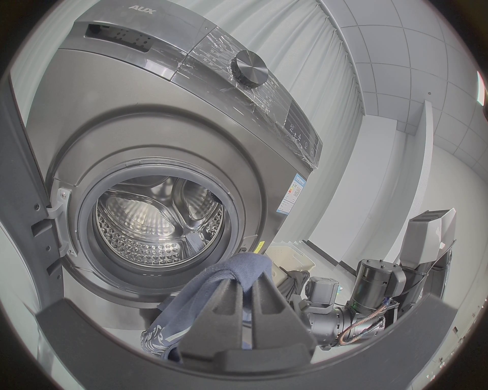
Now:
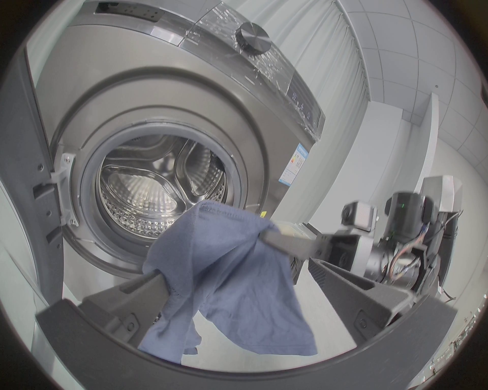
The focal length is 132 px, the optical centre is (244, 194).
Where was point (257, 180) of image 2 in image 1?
[254, 213]
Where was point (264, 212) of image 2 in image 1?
[262, 243]
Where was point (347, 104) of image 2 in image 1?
[343, 121]
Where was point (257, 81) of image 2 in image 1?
[253, 115]
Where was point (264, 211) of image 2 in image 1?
[262, 241]
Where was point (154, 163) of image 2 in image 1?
[152, 189]
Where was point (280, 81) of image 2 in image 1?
[277, 114]
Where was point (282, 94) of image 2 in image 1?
[279, 127]
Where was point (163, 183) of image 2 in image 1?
[161, 209]
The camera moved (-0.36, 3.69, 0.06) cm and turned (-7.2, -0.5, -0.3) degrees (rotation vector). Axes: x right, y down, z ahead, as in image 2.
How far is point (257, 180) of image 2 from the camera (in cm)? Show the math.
Match in image 1: (254, 213)
Lens distortion: small
With the camera's turn undone = (254, 213) rotated by (7.2, 0.5, 0.3) degrees = (255, 196)
Disparity in y = 196 − 180 = 16 px
Pixels from centre = 196 − 194 = 2 px
Depth = (focal length × move down − pixels from centre × move ahead) ÷ disparity = (132 × 3.69 − 2 × 0.06) ÷ 16 = (487.08 − 0.12) ÷ 16 = 486.96 ÷ 16 = 30.4 cm
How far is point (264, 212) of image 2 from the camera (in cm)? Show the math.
Match in image 1: (262, 243)
Lens distortion: small
With the camera's turn undone = (262, 243) rotated by (7.2, 0.5, 0.3) degrees = (262, 225)
Disparity in y = 225 − 212 = 13 px
Pixels from centre = 225 − 194 = 31 px
Depth = (focal length × move down − pixels from centre × move ahead) ÷ disparity = (132 × 3.69 − 31 × 0.06) ÷ 13 = (487.08 − 1.86) ÷ 13 = 485.22 ÷ 13 = 37.3 cm
